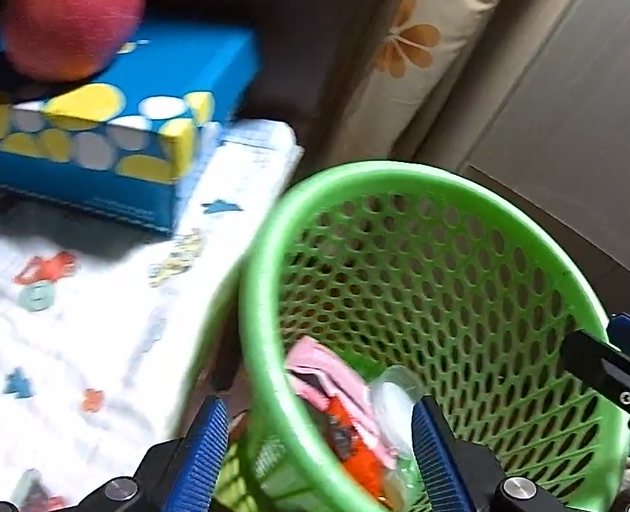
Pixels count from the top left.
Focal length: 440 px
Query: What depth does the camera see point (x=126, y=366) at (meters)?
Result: 0.202 meters
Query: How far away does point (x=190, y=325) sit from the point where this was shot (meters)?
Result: 0.225 meters
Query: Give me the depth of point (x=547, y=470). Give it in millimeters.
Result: 249 millimeters
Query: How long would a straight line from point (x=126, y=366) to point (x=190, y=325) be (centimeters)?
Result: 4.1 centimeters
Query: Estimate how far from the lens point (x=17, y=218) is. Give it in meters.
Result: 0.242 meters
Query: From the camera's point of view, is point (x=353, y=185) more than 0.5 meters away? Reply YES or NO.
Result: NO
